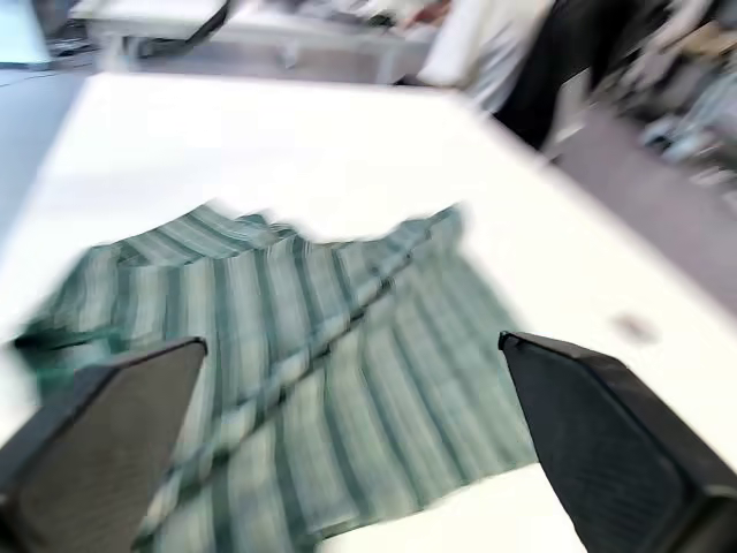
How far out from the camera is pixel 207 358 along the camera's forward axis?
0.870 ft

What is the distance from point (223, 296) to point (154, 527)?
17.3cm

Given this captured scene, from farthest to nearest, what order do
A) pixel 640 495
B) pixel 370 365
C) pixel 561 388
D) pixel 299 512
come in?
1. pixel 370 365
2. pixel 299 512
3. pixel 561 388
4. pixel 640 495

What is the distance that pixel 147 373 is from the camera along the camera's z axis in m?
0.074

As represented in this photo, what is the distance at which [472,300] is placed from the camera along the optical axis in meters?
0.362

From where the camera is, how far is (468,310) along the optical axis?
351 mm

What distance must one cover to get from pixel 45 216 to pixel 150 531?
1.081 ft

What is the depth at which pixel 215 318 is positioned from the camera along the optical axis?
29.1cm

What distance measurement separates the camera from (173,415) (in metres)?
0.083

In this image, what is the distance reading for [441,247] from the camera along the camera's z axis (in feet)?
1.338

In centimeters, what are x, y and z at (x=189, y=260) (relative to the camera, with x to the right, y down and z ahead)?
(-16.5, -4.0, 33.0)

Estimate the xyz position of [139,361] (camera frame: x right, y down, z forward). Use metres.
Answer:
(-0.047, 0.012, 0.073)

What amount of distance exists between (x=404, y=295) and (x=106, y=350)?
0.249 metres

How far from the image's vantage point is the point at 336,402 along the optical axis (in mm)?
261

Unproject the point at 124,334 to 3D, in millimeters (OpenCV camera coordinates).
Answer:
(-183, 24, 268)

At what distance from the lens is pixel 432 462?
0.244 m

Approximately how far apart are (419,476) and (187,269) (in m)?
0.264

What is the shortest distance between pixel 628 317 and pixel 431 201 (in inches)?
10.50

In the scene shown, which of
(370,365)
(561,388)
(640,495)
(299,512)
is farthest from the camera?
(370,365)

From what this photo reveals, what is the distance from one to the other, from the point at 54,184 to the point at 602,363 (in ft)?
1.703

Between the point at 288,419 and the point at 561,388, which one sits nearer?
the point at 561,388

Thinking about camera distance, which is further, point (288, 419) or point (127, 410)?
point (288, 419)
